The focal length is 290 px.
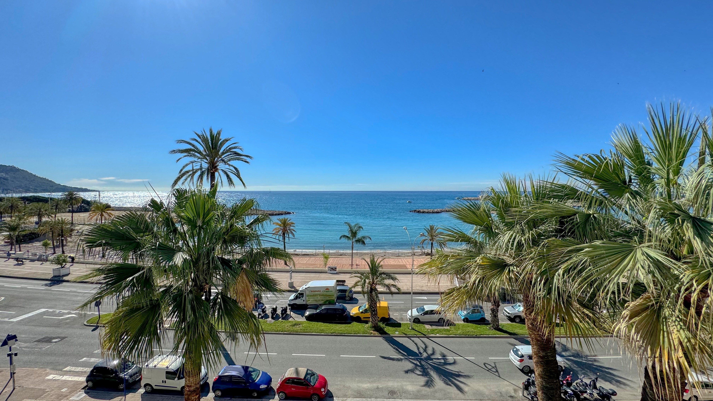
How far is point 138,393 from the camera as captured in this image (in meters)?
12.8

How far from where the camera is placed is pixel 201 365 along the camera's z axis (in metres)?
6.27

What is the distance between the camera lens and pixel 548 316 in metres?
5.35

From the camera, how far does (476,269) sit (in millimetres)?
6137

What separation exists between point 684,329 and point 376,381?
12519 mm

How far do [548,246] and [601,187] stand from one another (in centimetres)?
131

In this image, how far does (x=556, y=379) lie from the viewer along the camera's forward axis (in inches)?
267

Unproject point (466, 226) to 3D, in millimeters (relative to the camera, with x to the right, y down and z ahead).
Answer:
(3001, 719, 7844)

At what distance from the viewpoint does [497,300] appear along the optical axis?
766 inches

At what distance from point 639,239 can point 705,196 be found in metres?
1.14

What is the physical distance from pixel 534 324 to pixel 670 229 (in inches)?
147

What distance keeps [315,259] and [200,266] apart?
4005 cm

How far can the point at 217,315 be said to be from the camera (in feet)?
20.5

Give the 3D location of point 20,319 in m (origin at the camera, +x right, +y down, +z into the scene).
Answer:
(-23.36, 8.25, 20.08)

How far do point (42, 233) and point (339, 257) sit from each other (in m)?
53.7

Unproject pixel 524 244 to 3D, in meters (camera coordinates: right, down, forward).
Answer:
(3.39, 0.89, 5.84)

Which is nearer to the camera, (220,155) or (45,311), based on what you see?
(220,155)

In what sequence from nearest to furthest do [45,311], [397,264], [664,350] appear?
[664,350] → [45,311] → [397,264]

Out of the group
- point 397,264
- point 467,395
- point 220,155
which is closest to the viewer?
point 467,395

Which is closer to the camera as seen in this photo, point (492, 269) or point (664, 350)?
point (664, 350)

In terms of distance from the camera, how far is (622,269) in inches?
145

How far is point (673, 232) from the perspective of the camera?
3941 mm

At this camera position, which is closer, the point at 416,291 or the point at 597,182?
the point at 597,182
